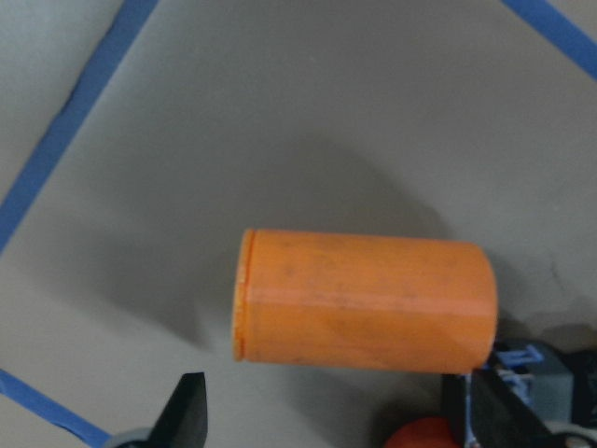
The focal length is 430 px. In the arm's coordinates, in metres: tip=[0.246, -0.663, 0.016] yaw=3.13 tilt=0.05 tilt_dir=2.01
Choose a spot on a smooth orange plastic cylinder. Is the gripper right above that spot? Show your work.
Smooth orange plastic cylinder: pixel (324, 299)
Spot straight below the gripper: (329, 353)
Error right in the image ≈ -0.004 m
Error up in the image ≈ 0.040 m
Image right, in the arm's axes = (cos(yaw), sin(yaw)) = (cos(3.13), sin(3.13)) = (-1.000, 0.012)
Image up, in the arm's axes = (-sin(yaw), cos(yaw)) = (-0.012, -1.000)
Move = error right × image right + error up × image up = -0.004 × (-1.000, 0.012) + 0.040 × (-0.012, -1.000) = (0.004, -0.040) m
New position = tip + move = (0.246, -0.663) + (0.004, -0.040) = (0.250, -0.703) m
Distance to move = √(0.004² + (-0.040)²) = 0.040 m
Lined up (within 0.02 m)? 0.040 ≥ 0.02, so no
